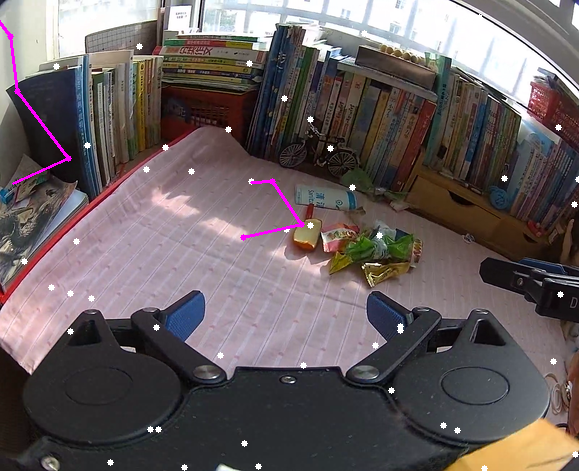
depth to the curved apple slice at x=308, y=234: 16.6 inches.
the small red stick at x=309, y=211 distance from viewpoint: 18.6 inches.
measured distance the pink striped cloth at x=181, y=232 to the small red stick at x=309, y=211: 8.6 inches.
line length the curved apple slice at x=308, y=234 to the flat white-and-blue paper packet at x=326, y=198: 4.6 inches.
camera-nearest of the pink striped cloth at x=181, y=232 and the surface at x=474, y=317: The surface at x=474, y=317.
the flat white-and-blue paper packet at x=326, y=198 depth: 20.0 inches.
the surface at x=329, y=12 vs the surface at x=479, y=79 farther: The surface at x=329, y=12.
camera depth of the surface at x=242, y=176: 20.7 inches.
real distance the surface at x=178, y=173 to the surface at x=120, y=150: 6.6 inches.
